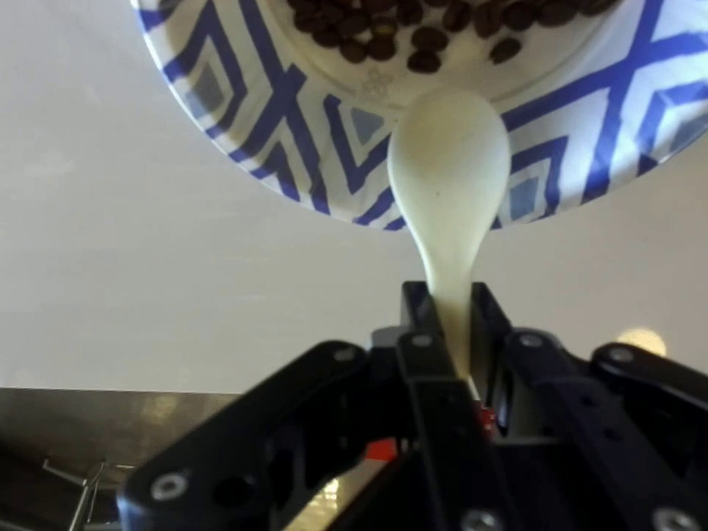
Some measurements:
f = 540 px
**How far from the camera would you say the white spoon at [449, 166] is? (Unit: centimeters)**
Approx. 15.3 centimeters

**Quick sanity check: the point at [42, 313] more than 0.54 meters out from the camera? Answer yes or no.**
No

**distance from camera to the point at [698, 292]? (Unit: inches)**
Approx. 10.2 inches

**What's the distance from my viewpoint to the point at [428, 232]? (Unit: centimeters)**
Approx. 15.3 centimeters

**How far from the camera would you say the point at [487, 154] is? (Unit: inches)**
Approx. 6.0 inches

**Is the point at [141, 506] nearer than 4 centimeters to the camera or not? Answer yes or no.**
No

